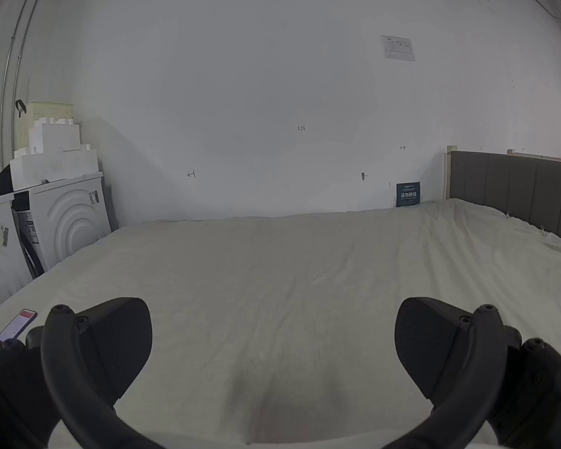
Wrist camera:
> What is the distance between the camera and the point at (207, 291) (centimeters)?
Its depth is about 56 cm.
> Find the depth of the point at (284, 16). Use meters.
Maybe 0.91 m.
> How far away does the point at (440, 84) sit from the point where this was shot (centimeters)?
Approximately 102 cm.
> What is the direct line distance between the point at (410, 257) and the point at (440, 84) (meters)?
1.24 m or so.
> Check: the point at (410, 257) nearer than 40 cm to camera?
no
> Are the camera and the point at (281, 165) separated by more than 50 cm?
yes
